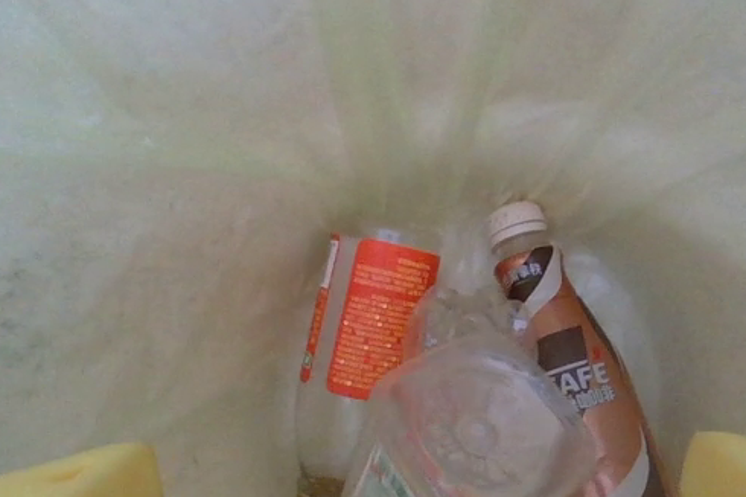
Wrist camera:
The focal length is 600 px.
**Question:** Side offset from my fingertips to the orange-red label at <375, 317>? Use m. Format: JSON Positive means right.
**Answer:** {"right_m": -0.019}

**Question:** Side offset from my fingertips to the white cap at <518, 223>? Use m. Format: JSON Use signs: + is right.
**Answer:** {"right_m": 0.054}

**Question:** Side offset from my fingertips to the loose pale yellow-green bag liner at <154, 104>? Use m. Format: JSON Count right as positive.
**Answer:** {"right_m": -0.067}

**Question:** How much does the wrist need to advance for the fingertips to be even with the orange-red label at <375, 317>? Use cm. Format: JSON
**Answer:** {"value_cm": 17.2}

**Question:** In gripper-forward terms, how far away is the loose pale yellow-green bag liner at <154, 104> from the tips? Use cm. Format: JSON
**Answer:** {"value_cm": 8.3}

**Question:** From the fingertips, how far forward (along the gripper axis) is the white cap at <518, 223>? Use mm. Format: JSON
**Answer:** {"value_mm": 217}

